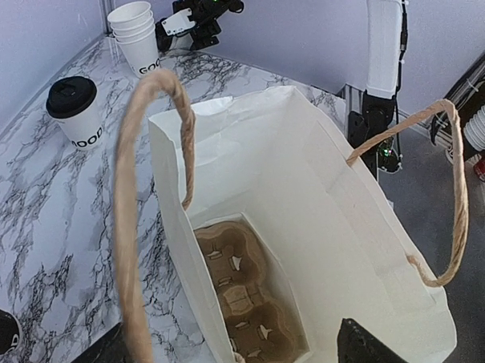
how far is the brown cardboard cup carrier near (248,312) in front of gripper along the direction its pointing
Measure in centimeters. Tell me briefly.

17.2 centimeters in the pointing direction.

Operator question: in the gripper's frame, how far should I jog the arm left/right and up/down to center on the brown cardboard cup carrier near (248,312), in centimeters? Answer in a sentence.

It's 1.8 centimeters right and 18.2 centimeters down in the gripper's frame.

